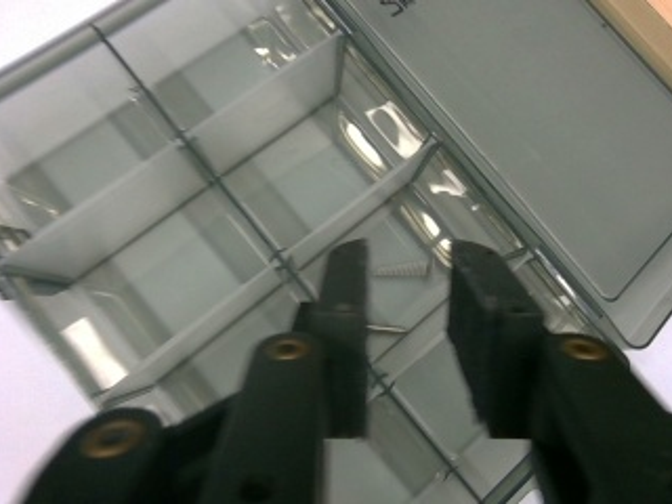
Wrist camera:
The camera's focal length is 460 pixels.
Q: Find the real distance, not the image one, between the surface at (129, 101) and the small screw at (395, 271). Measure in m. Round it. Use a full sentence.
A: The real-world distance between the surface at (129, 101) and the small screw at (395, 271) is approximately 0.13 metres.
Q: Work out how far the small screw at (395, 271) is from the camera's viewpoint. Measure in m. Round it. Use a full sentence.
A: From the lens, the small screw at (395, 271) is about 0.18 metres away.
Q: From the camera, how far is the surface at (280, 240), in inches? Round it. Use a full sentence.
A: From the lens, the surface at (280, 240) is about 7 inches away.
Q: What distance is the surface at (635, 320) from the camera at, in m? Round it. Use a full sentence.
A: In this image, the depth of the surface at (635, 320) is roughly 0.16 metres.
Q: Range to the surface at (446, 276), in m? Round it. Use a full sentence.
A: The range from the camera to the surface at (446, 276) is 0.18 metres.
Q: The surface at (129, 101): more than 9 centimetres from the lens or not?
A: yes
